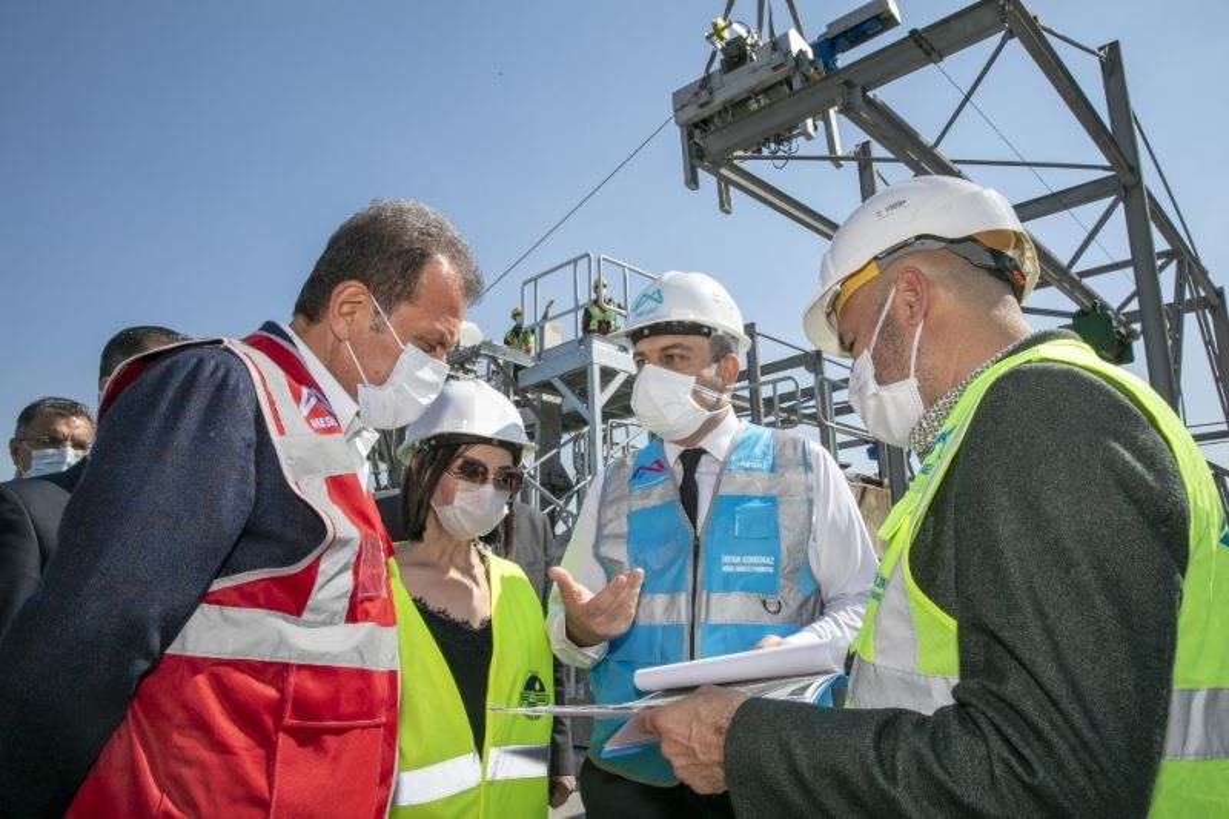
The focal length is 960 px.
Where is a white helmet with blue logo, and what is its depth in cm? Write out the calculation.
Position in the image: (684, 308)
Opposite edges: (630, 309), (741, 311)
Span in the image = √((741 - 630)² + (311 - 309)²) = 111 px
Actual span ≈ 24.1 cm
Distance = focal length × actual span / span in the image = 960 × 24.1 / 111 = 208.4 cm
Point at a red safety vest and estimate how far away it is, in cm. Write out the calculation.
Position in the image: (272, 650)
Opposite edges: (231, 816), (318, 387)
Span in the image = √((318 - 231)² + (816 - 387)²) = 438 px
Actual span ≈ 47.3 cm
Distance = focal length × actual span / span in the image = 960 × 47.3 / 438 = 103.7 cm
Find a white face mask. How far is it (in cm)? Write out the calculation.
Position in the image: (887, 398)
Opposite edges: (891, 289), (891, 444)
Span in the image = 444 - 289 = 155 px
Actual span ≈ 19.8 cm
Distance = focal length × actual span / span in the image = 960 × 19.8 / 155 = 122.6 cm
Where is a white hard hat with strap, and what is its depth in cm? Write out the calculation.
Position in the image: (919, 229)
Opposite edges: (821, 275), (1014, 211)
Span in the image = √((1014 - 821)² + (275 - 211)²) = 203 px
Actual span ≈ 25.9 cm
Distance = focal length × actual span / span in the image = 960 × 25.9 / 203 = 122.5 cm
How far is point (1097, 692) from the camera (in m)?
0.783
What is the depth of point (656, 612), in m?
1.726
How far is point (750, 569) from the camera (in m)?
1.706
